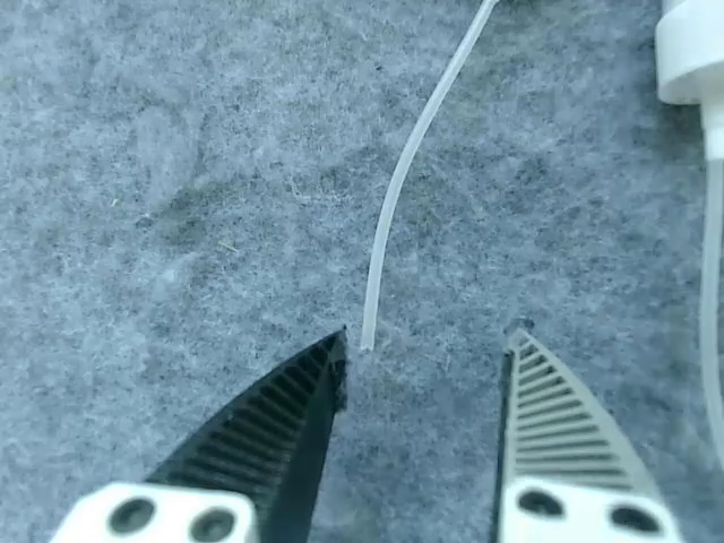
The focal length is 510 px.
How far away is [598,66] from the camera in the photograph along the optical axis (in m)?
0.156

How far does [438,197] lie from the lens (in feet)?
0.514

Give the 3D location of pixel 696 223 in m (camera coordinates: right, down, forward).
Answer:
(0.098, -0.013, 0.150)

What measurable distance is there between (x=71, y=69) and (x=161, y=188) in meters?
0.053

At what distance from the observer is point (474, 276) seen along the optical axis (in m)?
0.155

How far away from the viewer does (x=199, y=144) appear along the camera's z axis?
0.163 meters

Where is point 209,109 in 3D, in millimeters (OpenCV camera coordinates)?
(-49, -52, 165)

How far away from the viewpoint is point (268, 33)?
0.169 meters

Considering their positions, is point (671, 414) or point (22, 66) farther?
point (22, 66)

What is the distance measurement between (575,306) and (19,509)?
0.611ft

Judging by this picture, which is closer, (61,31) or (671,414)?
(671,414)

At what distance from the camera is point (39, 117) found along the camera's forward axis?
17.1 cm

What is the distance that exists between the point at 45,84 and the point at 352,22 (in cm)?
10.5

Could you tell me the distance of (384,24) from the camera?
165 millimetres

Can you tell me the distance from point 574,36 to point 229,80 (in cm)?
10.9

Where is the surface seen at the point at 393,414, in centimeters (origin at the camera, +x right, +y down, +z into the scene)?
(0.9, 4.4, 15.3)

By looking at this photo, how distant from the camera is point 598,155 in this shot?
0.505ft

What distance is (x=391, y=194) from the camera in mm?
158

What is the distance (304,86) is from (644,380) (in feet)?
0.443

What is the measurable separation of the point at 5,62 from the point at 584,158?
0.641ft
